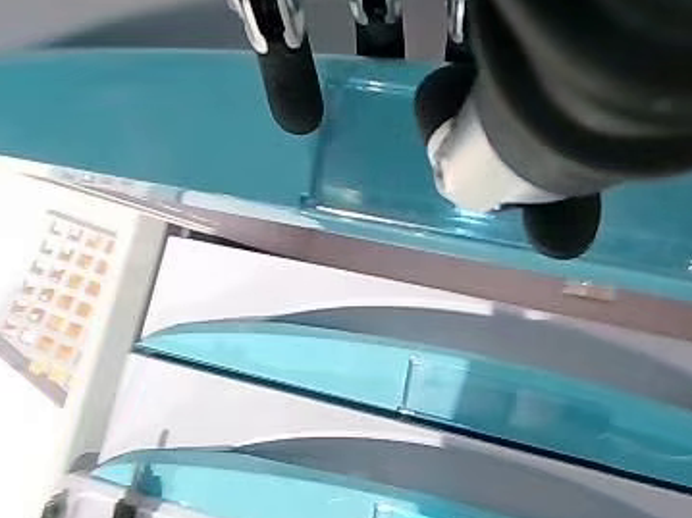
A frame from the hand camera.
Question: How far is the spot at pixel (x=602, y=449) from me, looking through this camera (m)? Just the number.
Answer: 0.254

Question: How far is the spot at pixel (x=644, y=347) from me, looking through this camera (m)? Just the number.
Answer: 0.264

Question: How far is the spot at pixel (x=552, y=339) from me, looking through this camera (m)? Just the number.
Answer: 0.276

